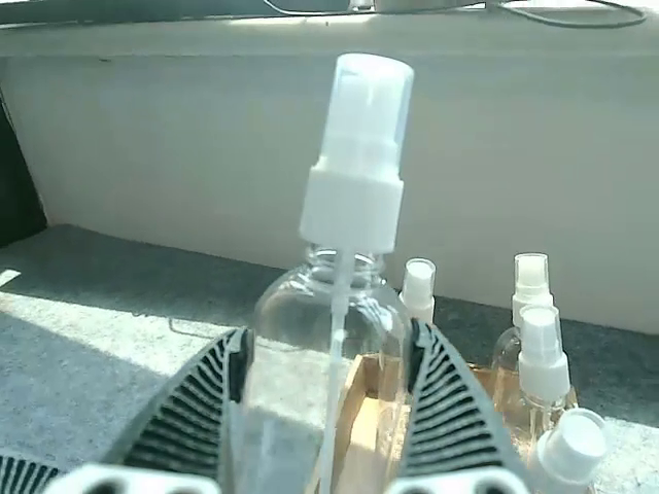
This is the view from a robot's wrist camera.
How far is the bottle at (326, 310) from where the picture was taken? Reply in plain English.
Answer: It's 11.5 cm away.
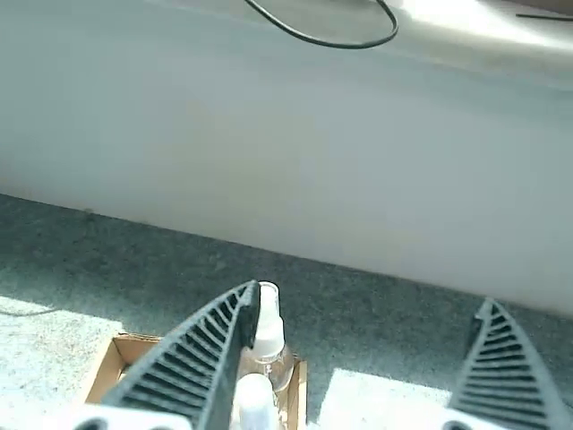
How far is the point at (549, 340) from where the picture was taken? Reply in plain English.
Answer: It's 40.5 cm away.
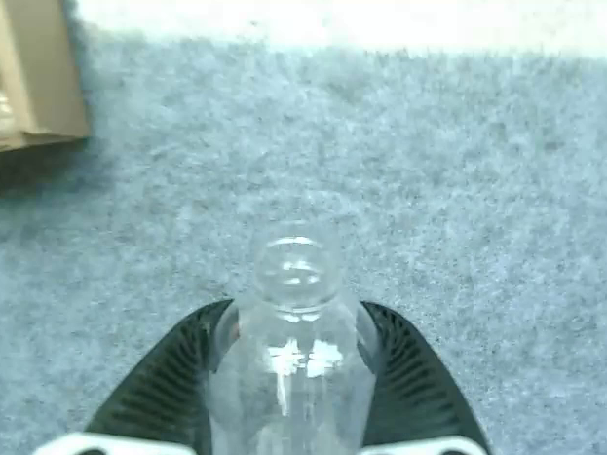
How far is the point at (37, 432) from where the picture was taken? Reply in plain English.
Answer: It's 18.3 cm away.
